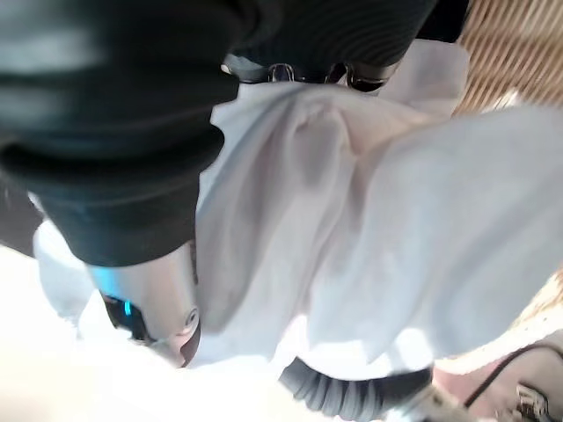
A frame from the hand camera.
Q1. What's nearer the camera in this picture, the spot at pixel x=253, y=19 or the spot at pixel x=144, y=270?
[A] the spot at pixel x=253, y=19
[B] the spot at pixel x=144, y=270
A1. [A]

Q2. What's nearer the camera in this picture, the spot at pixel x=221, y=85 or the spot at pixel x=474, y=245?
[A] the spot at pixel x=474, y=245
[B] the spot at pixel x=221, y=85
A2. [B]

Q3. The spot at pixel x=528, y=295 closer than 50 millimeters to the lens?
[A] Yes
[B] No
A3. [B]

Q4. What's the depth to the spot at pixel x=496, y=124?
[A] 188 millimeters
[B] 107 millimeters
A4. [B]

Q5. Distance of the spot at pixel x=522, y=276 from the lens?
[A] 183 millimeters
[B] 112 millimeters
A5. [B]

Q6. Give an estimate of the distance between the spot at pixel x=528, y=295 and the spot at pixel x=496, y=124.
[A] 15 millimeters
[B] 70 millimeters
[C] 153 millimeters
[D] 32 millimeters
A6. [B]

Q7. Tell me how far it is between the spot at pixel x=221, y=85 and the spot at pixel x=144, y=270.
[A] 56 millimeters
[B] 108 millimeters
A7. [A]

